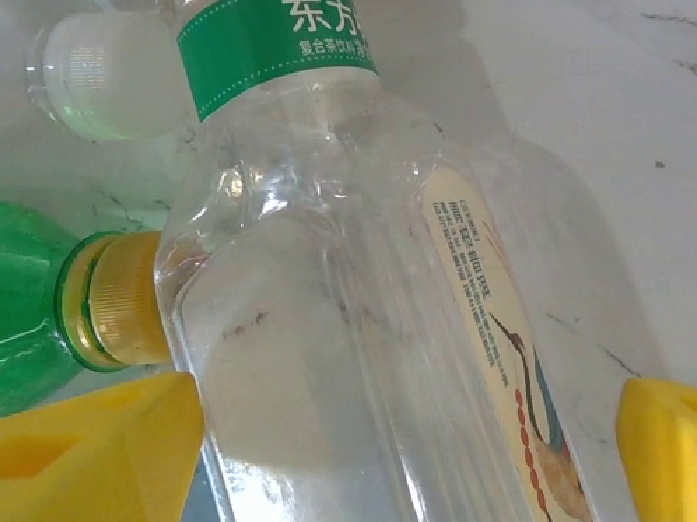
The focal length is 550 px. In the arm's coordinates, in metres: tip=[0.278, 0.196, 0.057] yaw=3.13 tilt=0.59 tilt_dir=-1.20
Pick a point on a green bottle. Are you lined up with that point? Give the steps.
Green bottle: at (16, 287)
Going straight down, the gripper lands at: (410, 404)
Gap right in the picture ~ -0.092 m
Gap up in the picture ~ 0.018 m
Picture right, in the arm's axes = (cos(yaw), sin(yaw)) = (cos(3.13), sin(3.13)) = (-1.000, 0.012)
Picture up, in the arm's axes = (-sin(yaw), cos(yaw)) = (-0.012, -1.000)
Move = gap right * picture right + gap up * picture up = -0.092 * (-1.000, 0.012) + 0.018 * (-0.012, -1.000) = (0.092, -0.019) m
Goal = tip + move = (0.278, 0.196) + (0.092, -0.019) = (0.370, 0.177) m
Distance to move = sqrt(0.092**2 + (-0.019)**2) = 0.094 m
Lined up (within 0.02 m)? 0.094 >= 0.02, so no
